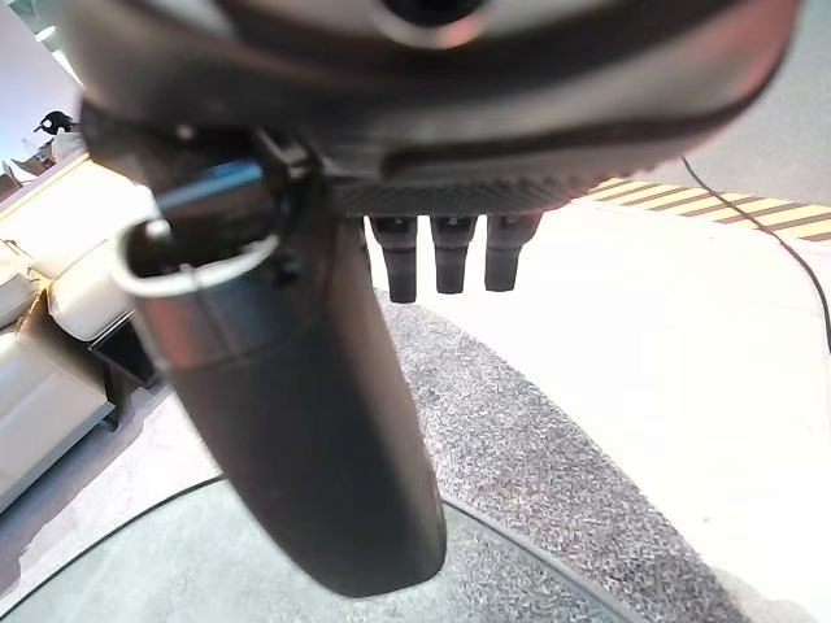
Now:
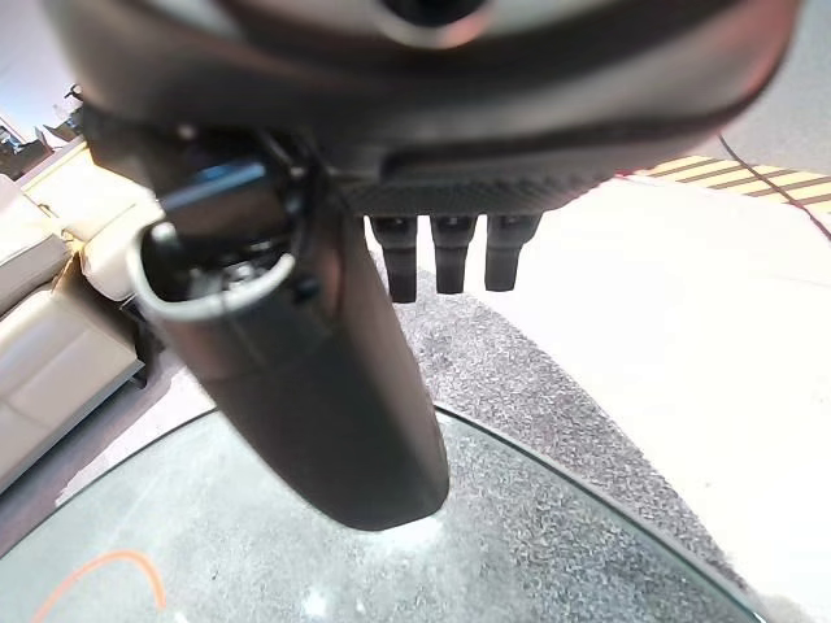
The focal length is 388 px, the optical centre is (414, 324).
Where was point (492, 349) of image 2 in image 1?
[479, 381]
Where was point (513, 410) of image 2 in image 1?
[505, 446]
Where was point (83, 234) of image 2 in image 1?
[51, 271]
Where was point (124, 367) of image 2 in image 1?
[93, 411]
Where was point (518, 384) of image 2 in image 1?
[508, 418]
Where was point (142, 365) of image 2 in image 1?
[112, 407]
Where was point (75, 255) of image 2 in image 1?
[42, 293]
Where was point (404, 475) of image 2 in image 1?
on the gripper
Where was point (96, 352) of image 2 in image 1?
[63, 395]
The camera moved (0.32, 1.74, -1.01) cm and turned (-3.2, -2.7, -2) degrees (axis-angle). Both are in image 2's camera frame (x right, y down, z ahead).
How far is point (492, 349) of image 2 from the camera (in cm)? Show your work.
Same point in image 1: (479, 381)
Lens distortion: small
Corrected for the turn = (479, 381) rotated by (3.2, 2.7, 2) degrees = (496, 362)
Disparity in y = 362 - 349 = 13 px
Pixels from centre = 362 - 324 = 38 px
Depth = (focal length × move down - pixels from centre × move ahead) / disparity = (388 × 1.74 - 38 × (-1.01)) / 13 = (675.12 - (-38.38)) / 13 = 713.5 / 13 = 54.9 cm
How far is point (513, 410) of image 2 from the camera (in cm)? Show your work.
Same point in image 1: (505, 446)
Lens distortion: small
Corrected for the turn = (505, 446) rotated by (3.2, 2.7, 2) degrees = (519, 427)
Disparity in y = 427 - 410 = 17 px
Pixels from centre = 427 - 324 = 103 px
Depth = (focal length × move down - pixels from centre × move ahead) / disparity = (388 × 1.74 - 103 × (-1.01)) / 17 = (675.12 - (-104.03)) / 17 = 779.15 / 17 = 45.8 cm
